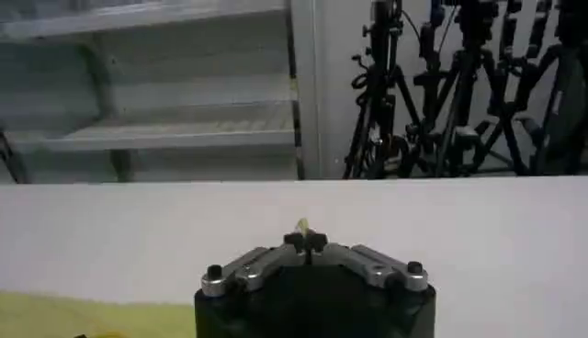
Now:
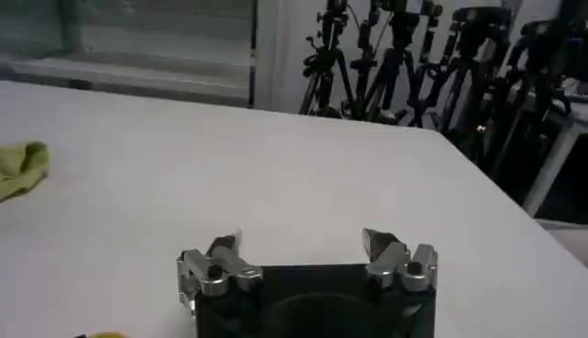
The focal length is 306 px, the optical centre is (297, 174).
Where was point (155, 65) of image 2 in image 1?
[189, 117]
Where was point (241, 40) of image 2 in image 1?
[278, 72]
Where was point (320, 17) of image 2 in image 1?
[366, 31]
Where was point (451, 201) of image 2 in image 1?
out of view
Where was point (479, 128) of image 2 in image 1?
out of view
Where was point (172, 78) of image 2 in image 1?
[207, 131]
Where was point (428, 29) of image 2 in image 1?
[508, 17]
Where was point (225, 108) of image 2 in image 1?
[273, 184]
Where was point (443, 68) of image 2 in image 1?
[531, 61]
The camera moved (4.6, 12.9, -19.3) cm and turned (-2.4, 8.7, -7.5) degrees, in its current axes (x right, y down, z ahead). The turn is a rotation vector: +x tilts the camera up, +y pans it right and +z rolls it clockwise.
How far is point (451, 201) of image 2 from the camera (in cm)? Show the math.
In image 1: out of view, so can't triangulate
Depth ~ 40.4 cm
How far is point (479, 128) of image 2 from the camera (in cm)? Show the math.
In image 1: out of view, so can't triangulate
Depth ~ 110.3 cm
